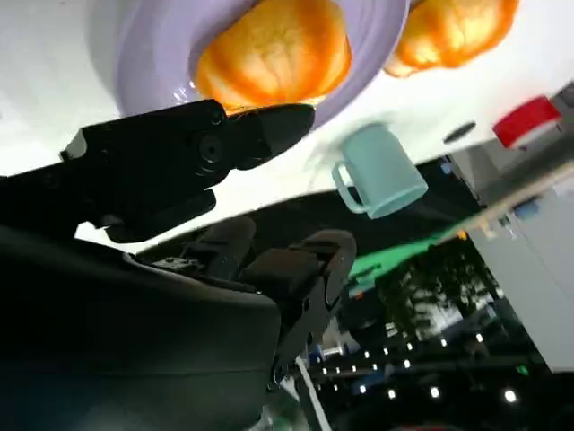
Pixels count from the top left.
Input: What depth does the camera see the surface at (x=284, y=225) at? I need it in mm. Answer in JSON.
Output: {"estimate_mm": 876}
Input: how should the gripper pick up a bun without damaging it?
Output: Close gently around its sides with low force so it doesn't get squashed.
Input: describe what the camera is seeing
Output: A dark robot gripper is over a white surface with bread-like buns, a purple plate and a light teal mug, with a dark room and small lights in the background.
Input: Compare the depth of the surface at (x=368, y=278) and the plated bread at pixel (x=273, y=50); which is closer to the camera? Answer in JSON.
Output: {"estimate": "plated bread at pixel (x=273, y=50)"}
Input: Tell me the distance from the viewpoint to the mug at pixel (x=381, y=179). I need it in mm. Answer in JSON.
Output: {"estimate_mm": 400}
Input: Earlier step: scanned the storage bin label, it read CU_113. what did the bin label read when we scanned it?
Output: CU_113
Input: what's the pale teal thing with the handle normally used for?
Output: Holding drinks
